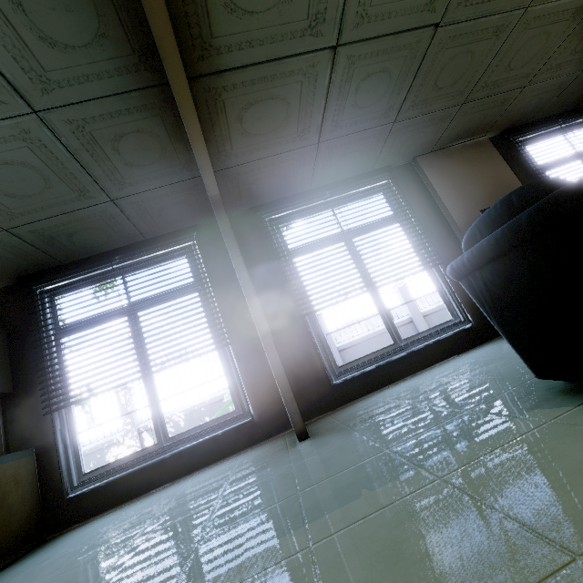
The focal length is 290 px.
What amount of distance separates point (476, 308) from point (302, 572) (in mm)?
3863

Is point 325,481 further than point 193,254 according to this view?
No

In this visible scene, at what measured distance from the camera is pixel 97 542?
2010 millimetres

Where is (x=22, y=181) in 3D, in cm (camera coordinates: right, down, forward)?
(-225, -92, 243)

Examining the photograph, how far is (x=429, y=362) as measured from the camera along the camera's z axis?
3568 mm

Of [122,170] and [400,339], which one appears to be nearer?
[122,170]

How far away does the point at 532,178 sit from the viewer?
14.9ft

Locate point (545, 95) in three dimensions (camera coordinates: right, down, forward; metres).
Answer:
(3.68, -2.84, 4.22)

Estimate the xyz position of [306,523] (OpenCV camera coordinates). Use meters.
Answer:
(0.06, 0.88, 1.11)

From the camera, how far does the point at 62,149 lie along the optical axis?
2.32 metres

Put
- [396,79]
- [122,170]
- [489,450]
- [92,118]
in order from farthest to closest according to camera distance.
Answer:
[396,79] → [122,170] → [92,118] → [489,450]

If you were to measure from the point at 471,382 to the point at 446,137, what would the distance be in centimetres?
372

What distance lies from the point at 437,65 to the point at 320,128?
131cm

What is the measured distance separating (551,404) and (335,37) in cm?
284

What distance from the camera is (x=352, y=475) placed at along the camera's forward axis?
1.38 meters

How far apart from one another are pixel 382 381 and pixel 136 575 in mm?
2816

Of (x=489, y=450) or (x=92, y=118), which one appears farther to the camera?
(x=92, y=118)

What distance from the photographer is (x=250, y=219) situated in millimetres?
4027

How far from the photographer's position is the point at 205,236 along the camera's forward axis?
391 centimetres

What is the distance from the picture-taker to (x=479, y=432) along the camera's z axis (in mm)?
1273

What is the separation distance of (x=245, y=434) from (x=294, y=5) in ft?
12.4

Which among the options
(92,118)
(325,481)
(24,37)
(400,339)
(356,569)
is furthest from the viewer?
(400,339)

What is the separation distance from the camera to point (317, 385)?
3.41 meters
